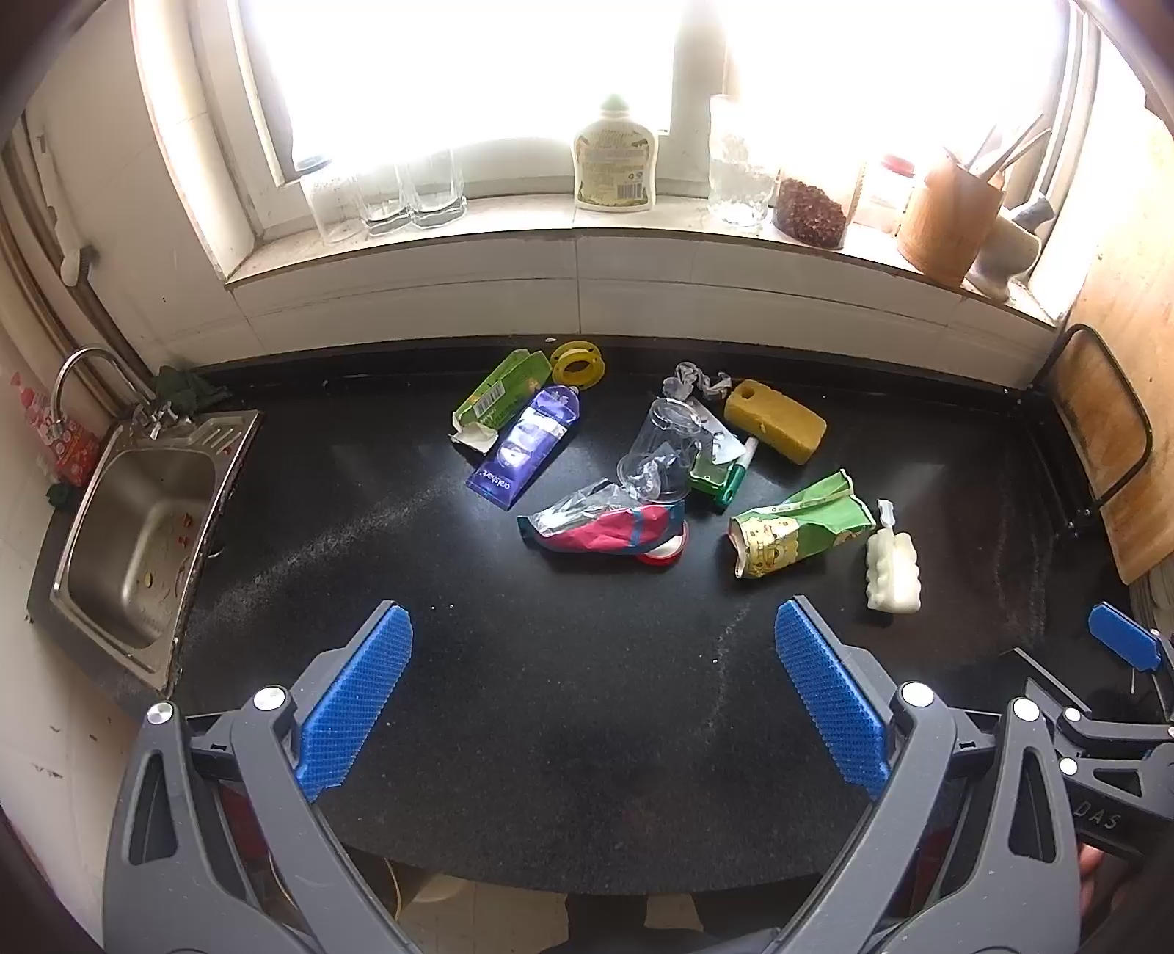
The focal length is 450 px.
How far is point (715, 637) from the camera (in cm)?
34.2
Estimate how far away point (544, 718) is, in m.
0.311
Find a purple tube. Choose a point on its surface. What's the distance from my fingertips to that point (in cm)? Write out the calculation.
Where the fingertips would meet: pixel (588, 595), depth: about 13.1 cm
Purple tube: pixel (552, 409), depth: about 44.7 cm
Ahead = object depth - fingertip depth = 44.7 - 13.1 = 31.6 cm
Right of the fingertips: about -3.7 cm
Down from the fingertips: about -10.3 cm
Straight-line distance = sqrt(ahead^2 + right^2 + down^2) = sqrt(31.6^2 + (-3.7)^2 + (-10.3)^2) = 33.4 cm
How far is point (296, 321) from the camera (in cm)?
45.1
